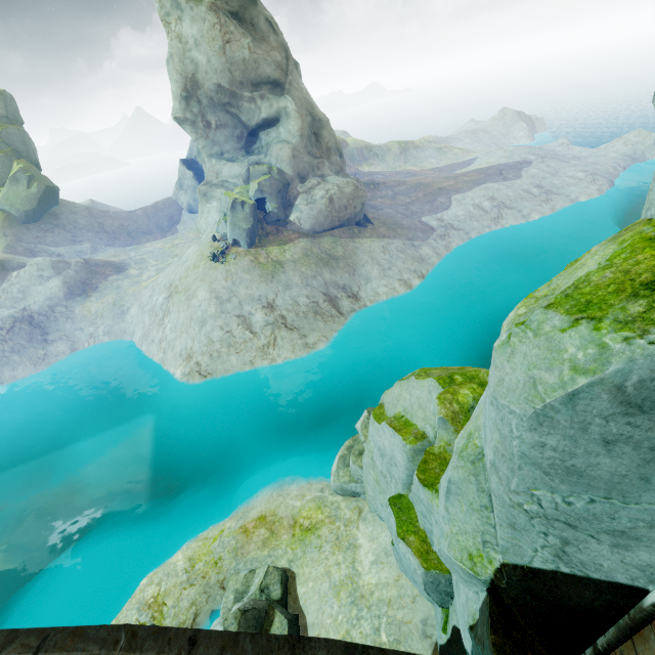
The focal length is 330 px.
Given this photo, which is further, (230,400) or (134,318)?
(134,318)

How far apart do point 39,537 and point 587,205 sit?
204 feet

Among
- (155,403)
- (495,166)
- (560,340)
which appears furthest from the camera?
(495,166)

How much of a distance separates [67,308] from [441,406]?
139 ft

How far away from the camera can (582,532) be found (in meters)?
3.15

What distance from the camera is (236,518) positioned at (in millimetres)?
16375

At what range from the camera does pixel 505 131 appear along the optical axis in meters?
74.4

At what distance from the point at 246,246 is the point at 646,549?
3029cm

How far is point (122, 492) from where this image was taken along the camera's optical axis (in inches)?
938

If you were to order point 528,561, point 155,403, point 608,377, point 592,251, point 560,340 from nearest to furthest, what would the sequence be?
point 608,377, point 560,340, point 592,251, point 528,561, point 155,403

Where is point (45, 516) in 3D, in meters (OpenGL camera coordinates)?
(-20.65, -13.83, -23.98)

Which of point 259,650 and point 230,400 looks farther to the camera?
point 230,400

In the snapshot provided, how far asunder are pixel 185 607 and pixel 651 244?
60.5 ft

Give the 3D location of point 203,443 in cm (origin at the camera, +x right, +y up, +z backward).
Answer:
(-911, -851, -2400)

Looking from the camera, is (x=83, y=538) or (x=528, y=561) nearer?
(x=528, y=561)

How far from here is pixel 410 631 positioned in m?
10.0

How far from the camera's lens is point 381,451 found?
11359 millimetres

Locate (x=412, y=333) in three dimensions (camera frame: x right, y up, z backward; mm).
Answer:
(7017, -462, -26891)

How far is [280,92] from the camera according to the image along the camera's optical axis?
33.8 meters

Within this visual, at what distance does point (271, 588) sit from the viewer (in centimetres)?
1261

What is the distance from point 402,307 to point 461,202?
20119 mm

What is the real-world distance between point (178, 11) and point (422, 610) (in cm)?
4656

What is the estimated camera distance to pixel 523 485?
3.18m
